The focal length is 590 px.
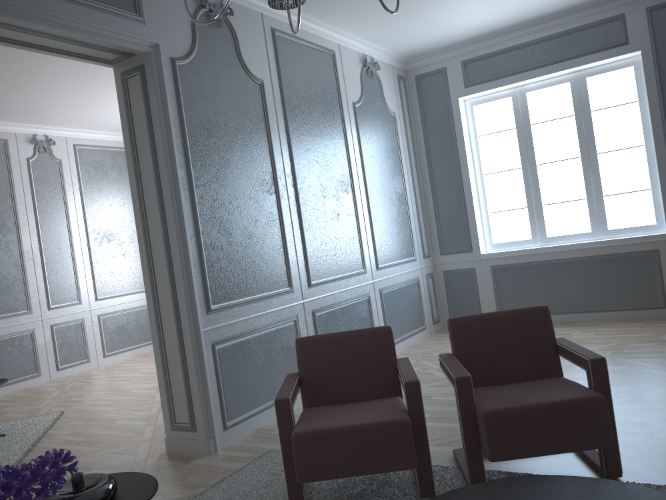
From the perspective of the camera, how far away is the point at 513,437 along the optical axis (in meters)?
2.12

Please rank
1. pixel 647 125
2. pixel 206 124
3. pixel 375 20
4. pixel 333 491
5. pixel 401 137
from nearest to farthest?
pixel 333 491 < pixel 206 124 < pixel 375 20 < pixel 647 125 < pixel 401 137

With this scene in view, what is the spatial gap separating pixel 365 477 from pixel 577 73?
432 cm

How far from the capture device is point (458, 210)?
587cm

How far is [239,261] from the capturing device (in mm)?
3553

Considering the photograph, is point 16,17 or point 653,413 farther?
point 653,413

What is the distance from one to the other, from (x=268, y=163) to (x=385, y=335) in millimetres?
1689

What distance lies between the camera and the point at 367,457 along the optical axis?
2.17m

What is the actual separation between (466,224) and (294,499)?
13.1 ft

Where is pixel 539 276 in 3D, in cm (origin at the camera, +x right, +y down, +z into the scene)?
(192, 24, 552)

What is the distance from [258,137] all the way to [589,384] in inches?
97.6

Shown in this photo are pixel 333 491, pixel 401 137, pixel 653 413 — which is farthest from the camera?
pixel 401 137

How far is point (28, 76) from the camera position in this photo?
4.84 metres

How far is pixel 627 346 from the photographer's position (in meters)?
4.24

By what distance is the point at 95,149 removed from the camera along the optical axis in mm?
7064

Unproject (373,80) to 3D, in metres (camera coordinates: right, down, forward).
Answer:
(0.36, -1.54, 5.35)

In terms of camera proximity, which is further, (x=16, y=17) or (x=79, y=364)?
(x=79, y=364)

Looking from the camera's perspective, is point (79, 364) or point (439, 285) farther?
point (79, 364)

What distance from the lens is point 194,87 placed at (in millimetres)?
3390

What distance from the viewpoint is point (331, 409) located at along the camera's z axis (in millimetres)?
2516

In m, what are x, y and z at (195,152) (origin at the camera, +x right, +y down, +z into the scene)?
(-0.78, -0.55, 3.34)

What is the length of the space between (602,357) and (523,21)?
13.0 feet

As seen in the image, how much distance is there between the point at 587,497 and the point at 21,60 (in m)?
4.69
